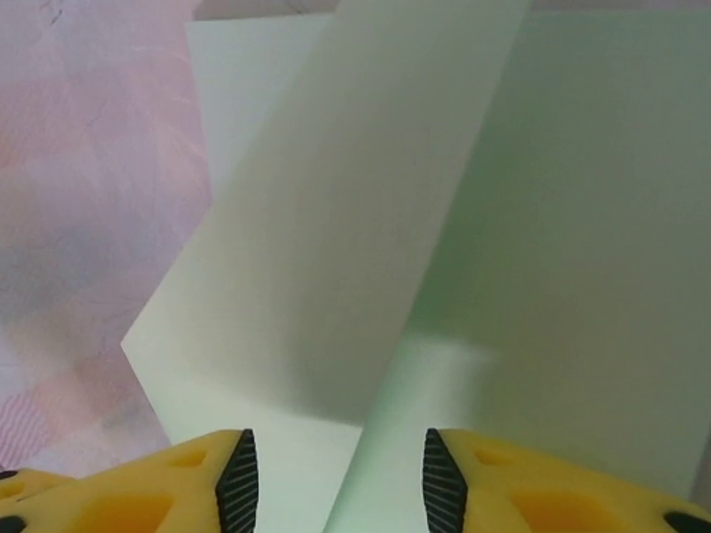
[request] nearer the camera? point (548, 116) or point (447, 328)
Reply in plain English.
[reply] When point (548, 116) and point (447, 328) are compared by distance to the camera, the closer is point (548, 116).
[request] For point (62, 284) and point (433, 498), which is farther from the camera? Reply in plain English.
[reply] Depth comparison of point (62, 284) and point (433, 498): the farther is point (62, 284).
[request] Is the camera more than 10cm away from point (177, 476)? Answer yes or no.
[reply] no
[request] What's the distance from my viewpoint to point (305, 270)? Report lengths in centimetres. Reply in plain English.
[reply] The estimated depth of point (305, 270) from the camera is 9.3cm.
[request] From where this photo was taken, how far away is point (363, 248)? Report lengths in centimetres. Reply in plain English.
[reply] The camera is separated from point (363, 248) by 8.9cm.
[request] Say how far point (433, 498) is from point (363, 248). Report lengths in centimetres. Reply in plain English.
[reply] Taking depth into account, point (433, 498) and point (363, 248) are 4.1cm apart.
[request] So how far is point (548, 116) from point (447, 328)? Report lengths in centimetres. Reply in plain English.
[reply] The real-world distance between point (548, 116) and point (447, 328) is approximately 3.8cm.
